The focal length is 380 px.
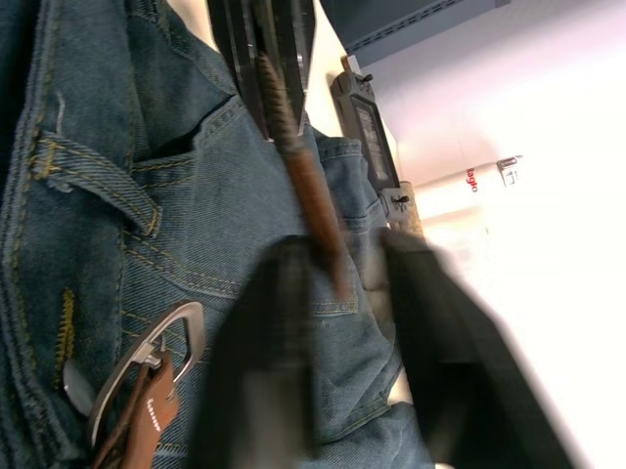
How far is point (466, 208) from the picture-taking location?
704 mm

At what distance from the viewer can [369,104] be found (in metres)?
0.52

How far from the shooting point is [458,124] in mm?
795

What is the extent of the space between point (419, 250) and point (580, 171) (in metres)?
0.74

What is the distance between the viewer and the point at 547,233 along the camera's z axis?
0.64 meters

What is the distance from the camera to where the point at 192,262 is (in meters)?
0.16

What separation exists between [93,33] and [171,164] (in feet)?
0.17

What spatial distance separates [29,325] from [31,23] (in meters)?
0.09

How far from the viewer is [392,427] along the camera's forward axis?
11.17 inches

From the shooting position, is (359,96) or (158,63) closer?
(158,63)

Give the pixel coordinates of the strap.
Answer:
(303, 186)

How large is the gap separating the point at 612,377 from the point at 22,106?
0.71m

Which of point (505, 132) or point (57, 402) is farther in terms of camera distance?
point (505, 132)

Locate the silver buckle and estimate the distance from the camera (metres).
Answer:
(147,357), 0.112 metres

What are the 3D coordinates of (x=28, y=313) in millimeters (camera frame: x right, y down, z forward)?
(-71, 22, 97)

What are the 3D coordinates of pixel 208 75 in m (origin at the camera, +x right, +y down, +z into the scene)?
(-0.056, -0.086, 0.216)

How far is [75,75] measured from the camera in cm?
12.1

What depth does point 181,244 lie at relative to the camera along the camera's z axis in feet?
0.52
